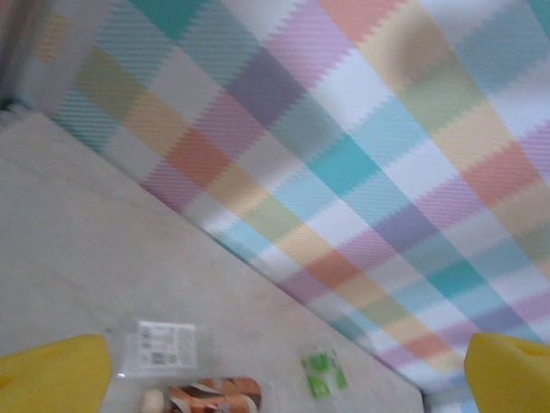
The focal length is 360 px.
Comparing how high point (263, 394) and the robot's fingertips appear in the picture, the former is lower.
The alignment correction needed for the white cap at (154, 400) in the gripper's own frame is 167mm to the left and 334mm down.
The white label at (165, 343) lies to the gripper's left.
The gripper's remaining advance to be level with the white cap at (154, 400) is 235mm.
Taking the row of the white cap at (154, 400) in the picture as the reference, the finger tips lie above it.
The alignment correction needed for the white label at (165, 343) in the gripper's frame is 160mm to the left and 289mm down.
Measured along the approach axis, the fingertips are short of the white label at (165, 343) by 288mm.
